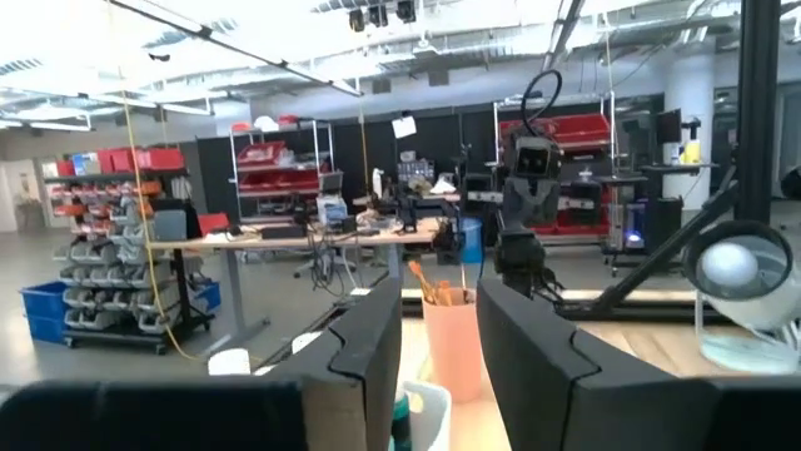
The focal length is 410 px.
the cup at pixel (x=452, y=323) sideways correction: right by 4.7 centimetres
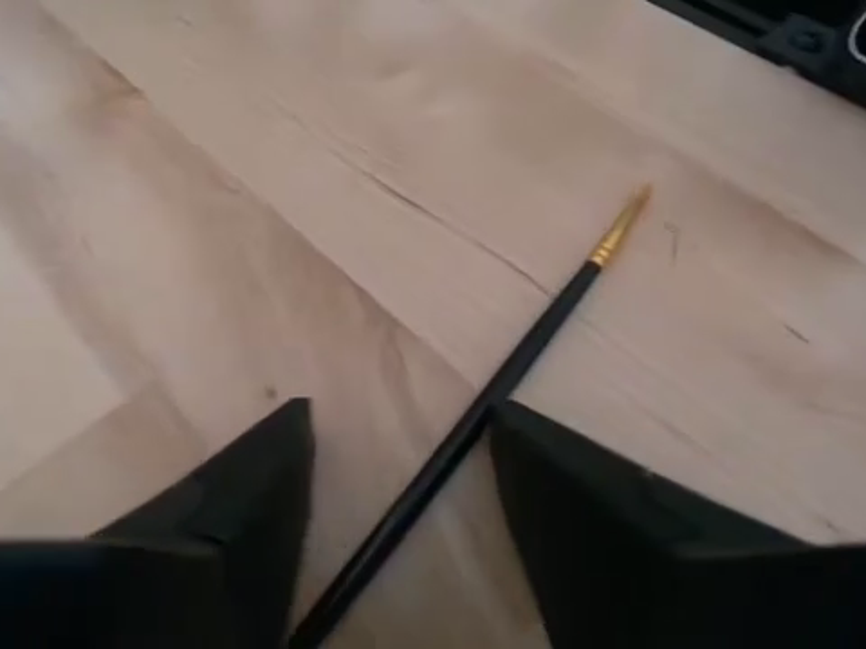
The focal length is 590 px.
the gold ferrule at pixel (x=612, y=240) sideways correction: right by 3.8 centimetres
